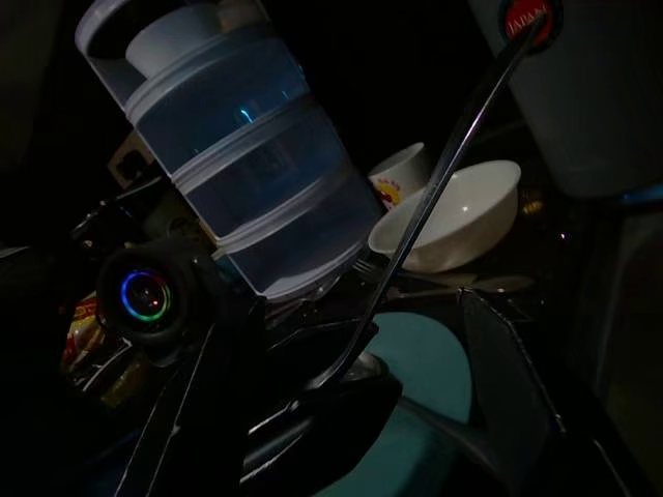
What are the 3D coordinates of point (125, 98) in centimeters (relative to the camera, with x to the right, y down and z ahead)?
(-25.0, -16.9, 50.8)

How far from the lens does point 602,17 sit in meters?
0.30

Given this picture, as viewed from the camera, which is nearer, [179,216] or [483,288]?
[483,288]

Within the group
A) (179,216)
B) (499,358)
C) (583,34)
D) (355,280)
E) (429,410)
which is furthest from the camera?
(179,216)

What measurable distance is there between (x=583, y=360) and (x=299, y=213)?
1.138 feet

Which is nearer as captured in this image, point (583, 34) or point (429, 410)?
point (429, 410)

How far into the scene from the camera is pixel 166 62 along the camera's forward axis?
19.21 inches

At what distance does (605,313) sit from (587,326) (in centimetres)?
2.5

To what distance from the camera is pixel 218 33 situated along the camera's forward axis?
486 mm

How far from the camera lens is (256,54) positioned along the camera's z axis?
1.722ft

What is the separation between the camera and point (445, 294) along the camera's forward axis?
1.159 ft

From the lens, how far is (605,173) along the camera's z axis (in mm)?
346

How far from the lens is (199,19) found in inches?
19.00

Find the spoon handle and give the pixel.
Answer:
(445,175)

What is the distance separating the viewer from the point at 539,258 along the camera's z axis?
331mm

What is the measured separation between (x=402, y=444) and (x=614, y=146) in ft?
0.95

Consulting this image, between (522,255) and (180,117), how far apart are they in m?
0.42

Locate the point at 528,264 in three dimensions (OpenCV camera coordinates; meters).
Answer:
(0.158, 0.022, 0.330)
